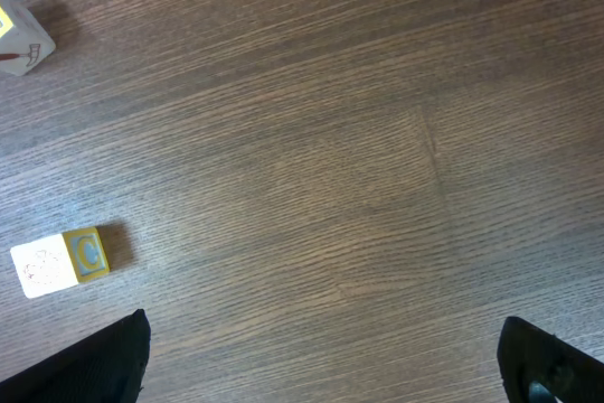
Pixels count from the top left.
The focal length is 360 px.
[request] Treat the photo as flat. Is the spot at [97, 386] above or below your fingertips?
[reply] below
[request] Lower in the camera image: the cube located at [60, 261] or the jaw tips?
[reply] the jaw tips
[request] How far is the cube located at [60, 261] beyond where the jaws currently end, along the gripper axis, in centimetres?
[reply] ~9.0 centimetres
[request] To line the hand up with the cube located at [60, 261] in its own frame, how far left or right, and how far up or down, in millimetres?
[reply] 143 millimetres left, 39 millimetres down
